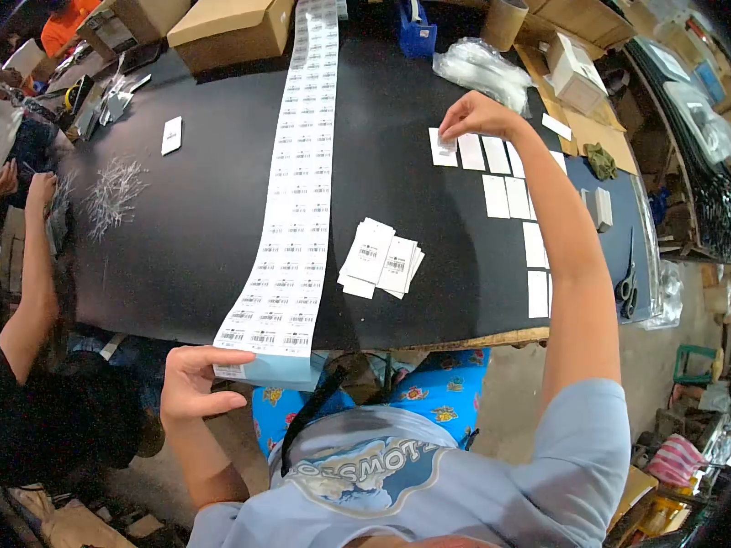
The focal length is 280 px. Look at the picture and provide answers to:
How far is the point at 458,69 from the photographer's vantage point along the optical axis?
407 millimetres

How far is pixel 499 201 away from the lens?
402 millimetres

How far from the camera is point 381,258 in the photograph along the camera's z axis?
0.381 meters

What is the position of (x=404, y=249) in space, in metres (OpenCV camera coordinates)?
(0.054, -0.033, 0.384)

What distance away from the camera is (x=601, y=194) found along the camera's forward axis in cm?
37.8

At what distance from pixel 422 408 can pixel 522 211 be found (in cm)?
37.4

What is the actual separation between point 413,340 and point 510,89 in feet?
1.597

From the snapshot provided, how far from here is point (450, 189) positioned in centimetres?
40.4

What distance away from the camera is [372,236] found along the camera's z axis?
38.1 centimetres

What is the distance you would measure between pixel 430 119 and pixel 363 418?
0.499m

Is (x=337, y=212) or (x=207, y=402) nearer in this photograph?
(x=207, y=402)

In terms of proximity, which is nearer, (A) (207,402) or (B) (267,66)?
(A) (207,402)

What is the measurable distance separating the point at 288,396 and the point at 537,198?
1.604 feet

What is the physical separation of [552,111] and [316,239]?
575 mm

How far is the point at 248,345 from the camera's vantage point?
9.25 inches

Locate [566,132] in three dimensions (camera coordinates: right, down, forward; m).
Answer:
(0.422, -0.293, 0.416)

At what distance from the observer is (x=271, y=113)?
0.412 m

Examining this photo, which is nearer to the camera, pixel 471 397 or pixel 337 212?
pixel 337 212

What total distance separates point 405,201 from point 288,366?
28.1cm

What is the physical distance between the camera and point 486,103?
0.997 feet

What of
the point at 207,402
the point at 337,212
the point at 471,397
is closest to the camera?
the point at 207,402

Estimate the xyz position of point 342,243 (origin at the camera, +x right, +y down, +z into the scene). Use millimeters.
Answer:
(-32, -42, 386)

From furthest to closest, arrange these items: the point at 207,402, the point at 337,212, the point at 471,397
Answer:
the point at 471,397
the point at 337,212
the point at 207,402
